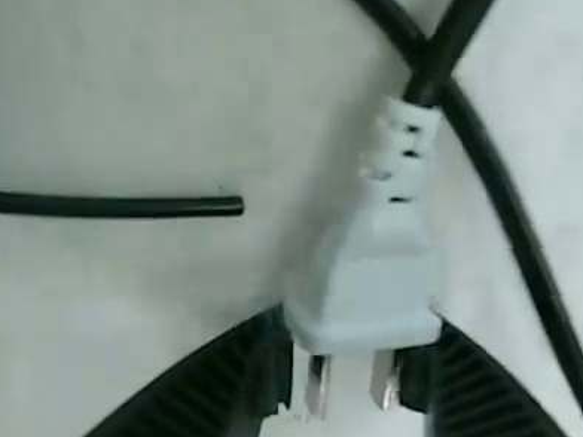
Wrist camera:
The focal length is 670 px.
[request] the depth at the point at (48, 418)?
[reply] It's 0.138m away.
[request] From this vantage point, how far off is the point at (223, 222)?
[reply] Roughly 0.118m from the viewpoint.
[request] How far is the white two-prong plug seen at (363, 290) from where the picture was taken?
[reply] Its depth is about 0.110m.
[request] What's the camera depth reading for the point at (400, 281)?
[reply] Approximately 0.110m.
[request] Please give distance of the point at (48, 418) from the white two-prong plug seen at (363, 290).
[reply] roughly 0.073m
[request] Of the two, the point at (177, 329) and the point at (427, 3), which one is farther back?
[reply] The point at (177, 329) sits farther back.
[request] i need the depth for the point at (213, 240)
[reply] I'd estimate 0.120m.
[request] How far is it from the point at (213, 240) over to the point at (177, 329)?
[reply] Looks like 0.020m.
